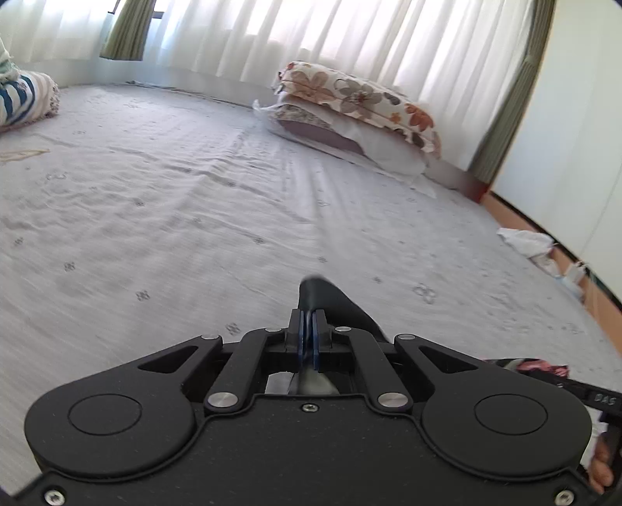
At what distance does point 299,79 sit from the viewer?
913 millimetres

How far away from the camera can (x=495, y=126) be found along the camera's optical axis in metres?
1.428

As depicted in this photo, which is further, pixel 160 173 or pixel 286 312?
pixel 160 173

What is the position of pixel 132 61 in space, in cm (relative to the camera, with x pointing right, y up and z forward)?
(-97.0, 99.9, 110.3)

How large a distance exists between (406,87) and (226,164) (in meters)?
1.265

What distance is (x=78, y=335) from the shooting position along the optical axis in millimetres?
153

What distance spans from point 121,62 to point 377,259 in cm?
164.8

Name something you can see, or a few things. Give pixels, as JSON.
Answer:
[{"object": "pants", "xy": [330, 301]}]

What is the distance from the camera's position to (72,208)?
0.849 feet

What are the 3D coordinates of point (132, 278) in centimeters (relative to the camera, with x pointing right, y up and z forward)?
(-16.1, -2.9, 22.5)

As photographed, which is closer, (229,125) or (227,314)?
(227,314)

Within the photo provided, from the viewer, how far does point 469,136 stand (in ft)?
4.874

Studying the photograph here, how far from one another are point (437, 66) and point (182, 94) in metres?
1.387

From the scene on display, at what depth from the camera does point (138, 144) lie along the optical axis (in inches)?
19.34

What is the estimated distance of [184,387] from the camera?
0.063m

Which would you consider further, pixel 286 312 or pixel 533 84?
pixel 533 84

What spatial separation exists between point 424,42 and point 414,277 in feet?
4.812

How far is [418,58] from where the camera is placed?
1263mm
